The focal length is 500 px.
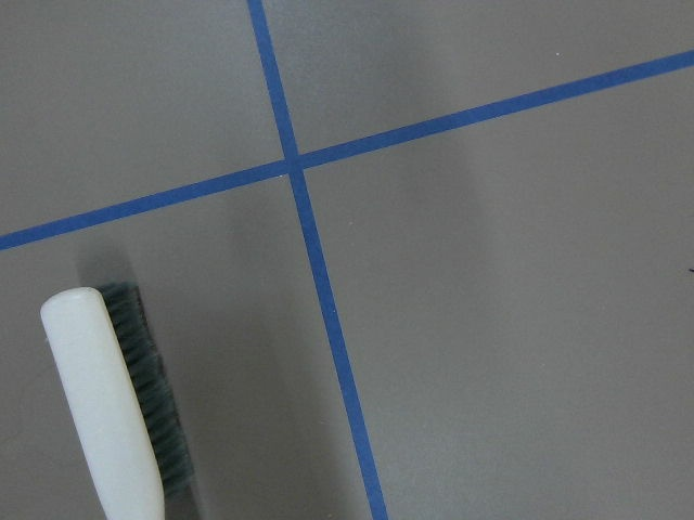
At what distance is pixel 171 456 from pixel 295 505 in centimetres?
8.8

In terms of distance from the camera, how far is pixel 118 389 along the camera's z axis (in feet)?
0.95

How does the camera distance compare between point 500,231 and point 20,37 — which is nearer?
point 500,231

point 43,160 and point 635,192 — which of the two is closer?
point 635,192

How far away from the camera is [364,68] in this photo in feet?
1.10

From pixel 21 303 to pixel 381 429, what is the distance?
264mm

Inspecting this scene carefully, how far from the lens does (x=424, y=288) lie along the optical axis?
332 millimetres

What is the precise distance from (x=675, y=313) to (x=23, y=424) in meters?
0.45

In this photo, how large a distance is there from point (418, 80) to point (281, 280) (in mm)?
162

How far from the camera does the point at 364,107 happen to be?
1.102ft

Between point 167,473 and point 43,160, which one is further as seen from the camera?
point 43,160

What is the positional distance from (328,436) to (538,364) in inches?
5.74

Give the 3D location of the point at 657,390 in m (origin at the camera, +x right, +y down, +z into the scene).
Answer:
(0.198, 0.085, 0.320)

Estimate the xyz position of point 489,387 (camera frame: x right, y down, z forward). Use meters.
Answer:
(0.092, 0.084, 0.328)

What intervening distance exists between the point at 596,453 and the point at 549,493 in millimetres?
40

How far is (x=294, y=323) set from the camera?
13.27 inches

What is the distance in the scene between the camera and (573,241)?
1.069 feet

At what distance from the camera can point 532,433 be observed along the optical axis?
1.066 feet

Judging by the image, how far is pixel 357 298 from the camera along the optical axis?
33.4cm

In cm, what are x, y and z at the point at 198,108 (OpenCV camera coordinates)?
(-10.2, -10.2, 34.3)

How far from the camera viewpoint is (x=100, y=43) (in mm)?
349
